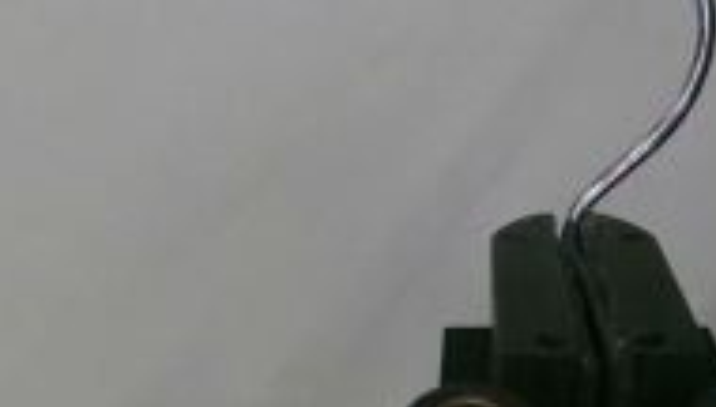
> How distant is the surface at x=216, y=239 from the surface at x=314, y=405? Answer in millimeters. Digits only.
53
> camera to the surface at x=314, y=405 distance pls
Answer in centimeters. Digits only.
17.6
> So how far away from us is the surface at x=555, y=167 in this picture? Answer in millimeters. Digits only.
200
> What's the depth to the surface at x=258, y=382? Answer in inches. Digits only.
7.2
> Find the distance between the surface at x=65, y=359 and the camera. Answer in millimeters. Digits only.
197
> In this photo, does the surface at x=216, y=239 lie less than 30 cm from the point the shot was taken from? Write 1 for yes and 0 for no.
1
